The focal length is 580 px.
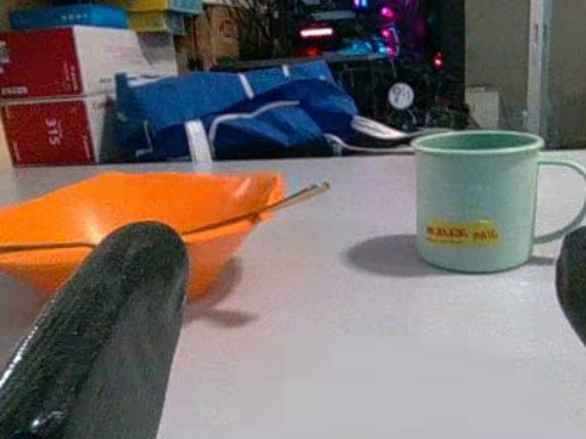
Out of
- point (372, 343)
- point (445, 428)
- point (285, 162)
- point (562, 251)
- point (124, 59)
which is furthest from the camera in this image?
point (124, 59)

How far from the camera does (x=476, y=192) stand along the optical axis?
1.120 feet

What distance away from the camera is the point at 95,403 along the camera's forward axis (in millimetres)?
65

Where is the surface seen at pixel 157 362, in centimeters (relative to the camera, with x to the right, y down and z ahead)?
(-2.0, 2.1, 8.6)

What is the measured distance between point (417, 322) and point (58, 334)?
25.9cm

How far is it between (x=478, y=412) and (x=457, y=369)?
3.3 centimetres

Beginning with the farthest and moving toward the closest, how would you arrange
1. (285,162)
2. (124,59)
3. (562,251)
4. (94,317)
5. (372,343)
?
(124,59), (285,162), (372,343), (562,251), (94,317)

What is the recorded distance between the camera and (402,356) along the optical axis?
274mm

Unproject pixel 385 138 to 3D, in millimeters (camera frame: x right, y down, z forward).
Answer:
(139, -122, 863)

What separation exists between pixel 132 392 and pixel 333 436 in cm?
16.4

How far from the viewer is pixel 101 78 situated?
0.94m

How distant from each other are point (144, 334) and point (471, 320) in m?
0.25

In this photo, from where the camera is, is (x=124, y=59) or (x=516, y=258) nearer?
(x=516, y=258)

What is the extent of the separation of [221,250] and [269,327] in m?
0.05

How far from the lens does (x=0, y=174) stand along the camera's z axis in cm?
89.0

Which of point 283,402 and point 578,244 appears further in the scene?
point 283,402

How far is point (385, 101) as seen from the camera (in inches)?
42.32

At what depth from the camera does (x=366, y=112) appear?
1.09 metres

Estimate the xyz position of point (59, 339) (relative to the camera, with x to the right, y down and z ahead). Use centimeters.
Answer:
(-2.6, 1.3, 6.6)

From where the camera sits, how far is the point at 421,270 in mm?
372

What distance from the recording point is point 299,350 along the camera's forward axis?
28.9 centimetres

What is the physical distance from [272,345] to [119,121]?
734 mm

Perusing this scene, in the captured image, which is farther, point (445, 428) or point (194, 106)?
point (194, 106)
